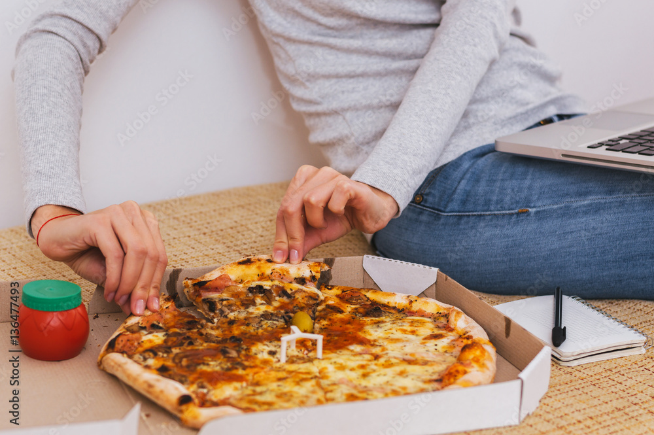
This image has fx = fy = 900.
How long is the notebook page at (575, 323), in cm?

14.4 cm

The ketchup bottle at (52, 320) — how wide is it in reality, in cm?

5.6 cm

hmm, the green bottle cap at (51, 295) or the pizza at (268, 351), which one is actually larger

the pizza

